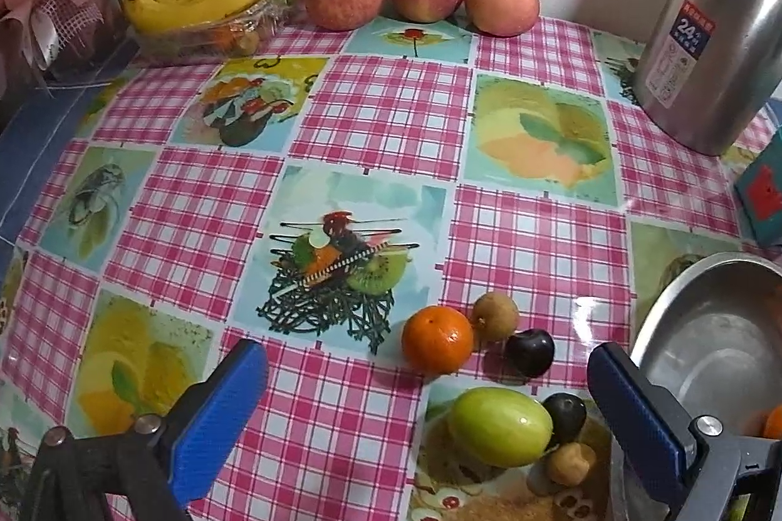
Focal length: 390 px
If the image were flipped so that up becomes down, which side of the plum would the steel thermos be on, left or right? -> right
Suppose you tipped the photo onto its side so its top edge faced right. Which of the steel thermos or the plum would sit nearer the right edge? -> the steel thermos
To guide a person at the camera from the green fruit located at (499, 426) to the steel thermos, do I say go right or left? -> right
